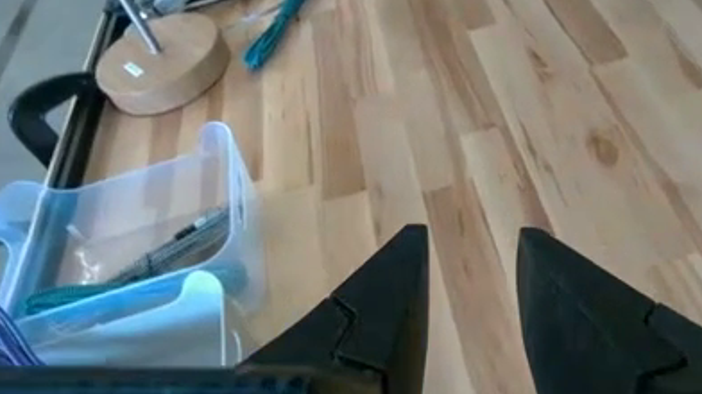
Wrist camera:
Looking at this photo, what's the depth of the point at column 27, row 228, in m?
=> Around 0.511 metres.
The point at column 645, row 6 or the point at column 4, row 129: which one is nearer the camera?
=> The point at column 645, row 6 is closer to the camera.
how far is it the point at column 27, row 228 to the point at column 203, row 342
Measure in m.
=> It's about 0.192 metres.
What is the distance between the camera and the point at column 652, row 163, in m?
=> Roughly 0.436 metres.
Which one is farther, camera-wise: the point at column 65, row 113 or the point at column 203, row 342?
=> Probably the point at column 65, row 113.
